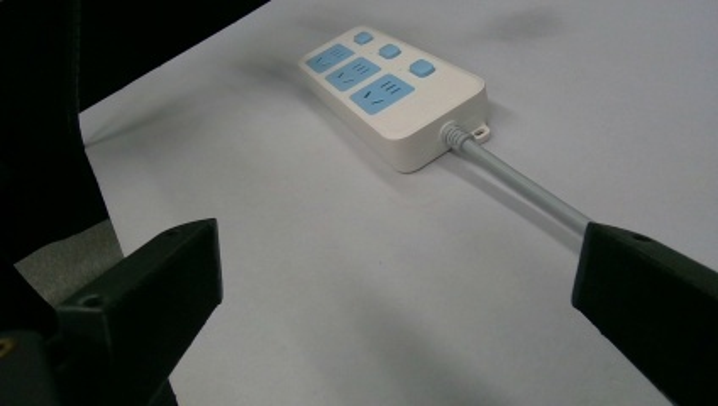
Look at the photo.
**how far away is the point at (397, 83) from the camera in this shot
Use a full sentence.**
In this image, the depth of the point at (397, 83) is roughly 0.237 metres.

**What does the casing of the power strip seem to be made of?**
It seems to be made of hard plastic.

**What's the camera's distance to the power strip @ (393, 83)? Use a full sentence.**
Measured from the camera, the power strip @ (393, 83) is 0.238 metres away.

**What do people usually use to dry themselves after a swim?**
A towel

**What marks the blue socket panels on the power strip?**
Small dark slots

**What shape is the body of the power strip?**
It is a long rectangular block with rounded corners.

